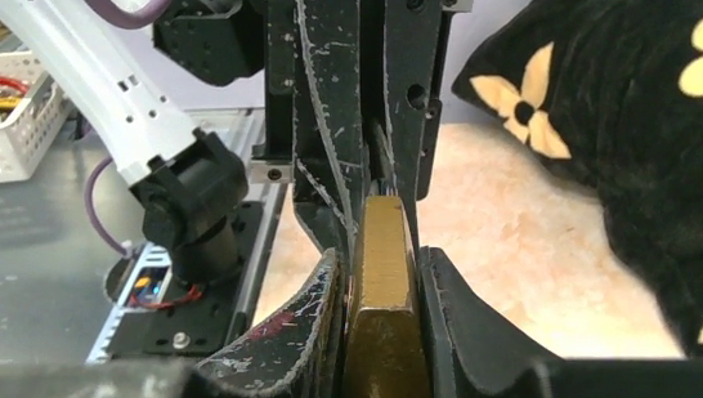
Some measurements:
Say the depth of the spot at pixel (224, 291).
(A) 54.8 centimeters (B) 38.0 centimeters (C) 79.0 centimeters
A
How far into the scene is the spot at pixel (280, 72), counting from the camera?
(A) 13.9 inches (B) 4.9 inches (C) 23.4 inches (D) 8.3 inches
D
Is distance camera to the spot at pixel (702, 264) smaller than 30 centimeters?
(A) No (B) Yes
A
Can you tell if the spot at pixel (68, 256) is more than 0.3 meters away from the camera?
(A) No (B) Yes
B
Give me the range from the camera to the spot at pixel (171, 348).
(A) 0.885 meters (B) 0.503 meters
B
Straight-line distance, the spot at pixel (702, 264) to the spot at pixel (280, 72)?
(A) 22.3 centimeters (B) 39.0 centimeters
B
